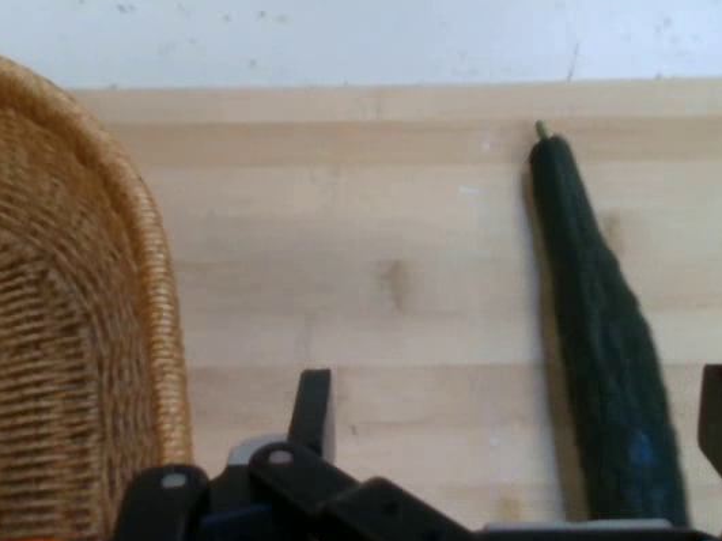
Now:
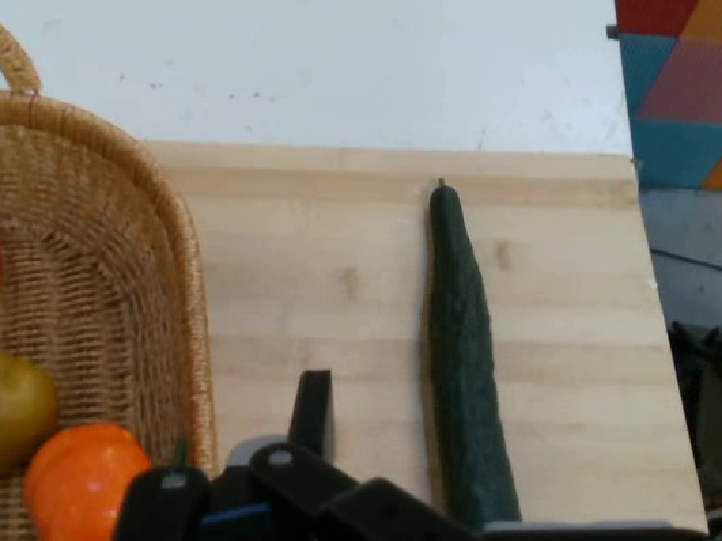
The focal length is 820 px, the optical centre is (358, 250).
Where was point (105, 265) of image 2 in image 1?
[57, 274]
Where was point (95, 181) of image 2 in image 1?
[34, 156]
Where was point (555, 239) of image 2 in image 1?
[687, 207]
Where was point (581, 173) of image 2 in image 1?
[719, 106]
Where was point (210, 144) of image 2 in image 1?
[199, 90]
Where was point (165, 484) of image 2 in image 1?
on the gripper
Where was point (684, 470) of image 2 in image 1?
out of view
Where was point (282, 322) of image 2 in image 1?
[305, 345]
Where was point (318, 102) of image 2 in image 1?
[346, 22]
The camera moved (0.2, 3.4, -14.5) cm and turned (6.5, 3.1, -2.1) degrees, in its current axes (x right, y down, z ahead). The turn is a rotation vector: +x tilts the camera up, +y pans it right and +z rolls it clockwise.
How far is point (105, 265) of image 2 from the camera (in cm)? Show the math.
In image 1: (57, 274)
Lens distortion: small
Corrected for the turn = (57, 274) rotated by (-6.5, -3.1, 2.1) degrees = (0, 357)
Shift in x = 0 - 105 = -105 px
Pixels from centre = 0 - 358 = -358 px
Depth = (focal length * move right - pixels from centre * move ahead) / shift = (820 * 0.2 - (-358) * (-14.5)) / (-105) = (164 - 5191) / (-105) = -5027 / (-105) = 47.9 cm
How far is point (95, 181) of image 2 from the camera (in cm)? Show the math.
In image 1: (34, 156)
Lens distortion: small
Corrected for the turn = (34, 156) rotated by (-6.5, -3.1, 2.1) degrees = (-14, 236)
Shift in x = -14 - 95 = -109 px
Pixels from centre = -14 - 358 = -372 px
Depth = (focal length * move right - pixels from centre * move ahead) / shift = (820 * 0.2 - (-372) * (-14.5)) / (-109) = (164 - 5394) / (-109) = -5230 / (-109) = 48.0 cm
